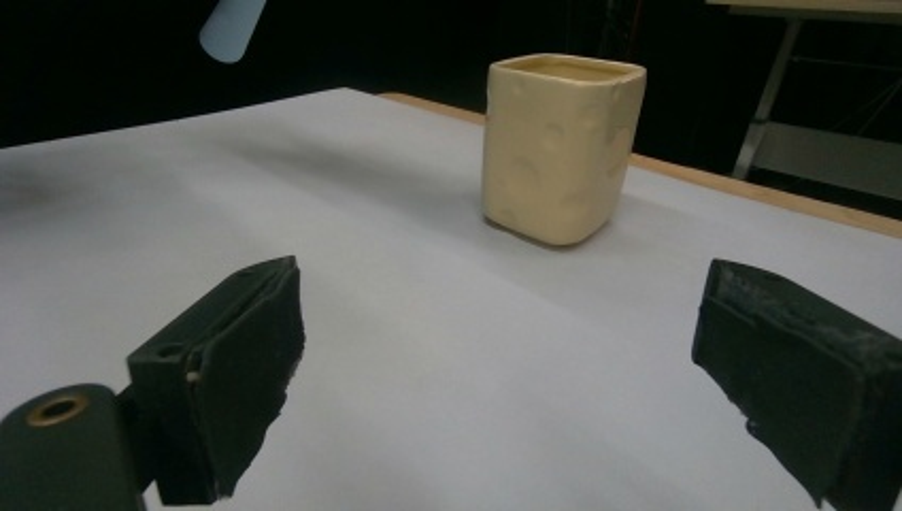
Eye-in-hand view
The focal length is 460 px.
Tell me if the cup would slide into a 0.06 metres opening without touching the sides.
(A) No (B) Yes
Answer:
A
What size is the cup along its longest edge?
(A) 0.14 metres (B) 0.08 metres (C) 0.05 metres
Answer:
A
